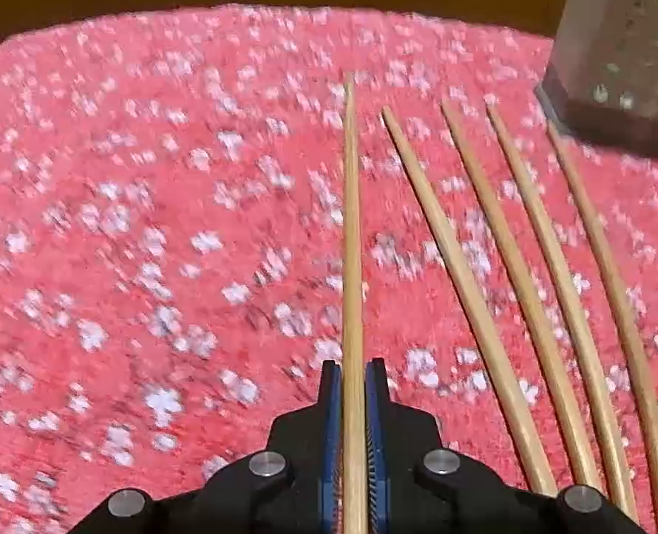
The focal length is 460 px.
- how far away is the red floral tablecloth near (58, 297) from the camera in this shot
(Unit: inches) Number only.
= 5.9
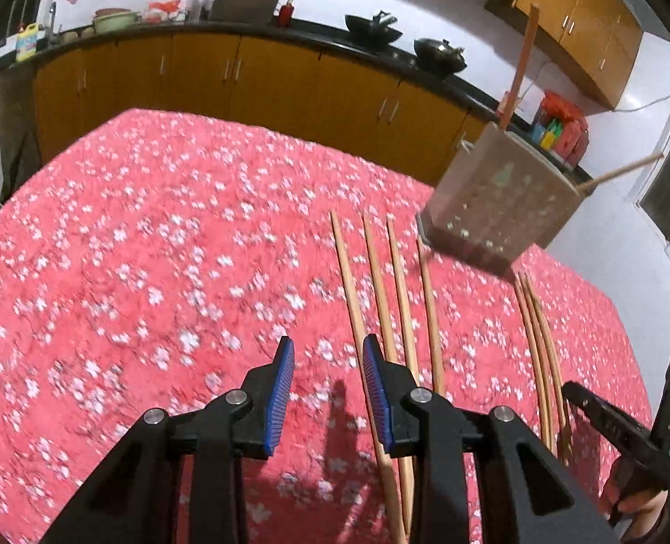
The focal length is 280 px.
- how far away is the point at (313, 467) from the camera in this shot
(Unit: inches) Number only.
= 4.6
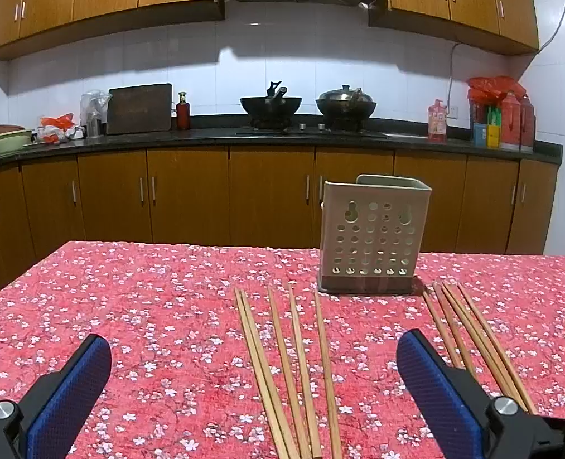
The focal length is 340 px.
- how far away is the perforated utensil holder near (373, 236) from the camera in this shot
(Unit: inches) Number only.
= 16.2
